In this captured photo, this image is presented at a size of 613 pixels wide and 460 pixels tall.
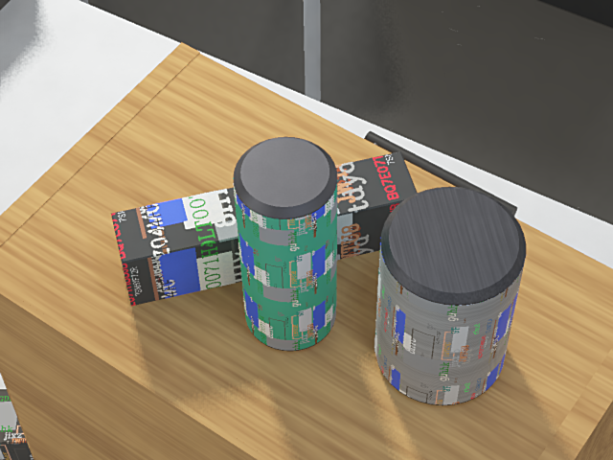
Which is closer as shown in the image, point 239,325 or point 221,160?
point 239,325

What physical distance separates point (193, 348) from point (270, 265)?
3.91 inches

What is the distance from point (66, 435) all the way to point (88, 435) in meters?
0.037

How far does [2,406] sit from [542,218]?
1.630 feet

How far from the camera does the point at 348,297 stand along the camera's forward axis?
2.580 ft

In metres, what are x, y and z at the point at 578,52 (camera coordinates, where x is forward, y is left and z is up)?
(2.475, -0.506, 0.330)

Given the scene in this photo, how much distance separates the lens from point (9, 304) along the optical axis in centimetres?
79.5

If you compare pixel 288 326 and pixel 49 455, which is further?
pixel 49 455

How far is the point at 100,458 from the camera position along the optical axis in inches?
35.48

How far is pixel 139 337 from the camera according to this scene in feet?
2.532

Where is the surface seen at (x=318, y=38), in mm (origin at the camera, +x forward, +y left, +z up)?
(2279, -20, 327)

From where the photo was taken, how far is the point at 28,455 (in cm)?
104.5

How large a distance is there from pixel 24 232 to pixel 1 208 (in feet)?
1.328

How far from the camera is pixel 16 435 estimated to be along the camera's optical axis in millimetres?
1031

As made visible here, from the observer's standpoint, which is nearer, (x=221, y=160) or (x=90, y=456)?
(x=221, y=160)

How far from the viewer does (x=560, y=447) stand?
72.6 centimetres

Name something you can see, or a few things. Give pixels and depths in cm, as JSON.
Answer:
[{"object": "can", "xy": [287, 241], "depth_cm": 67.4}]

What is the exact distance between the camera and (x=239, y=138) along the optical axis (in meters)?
0.861
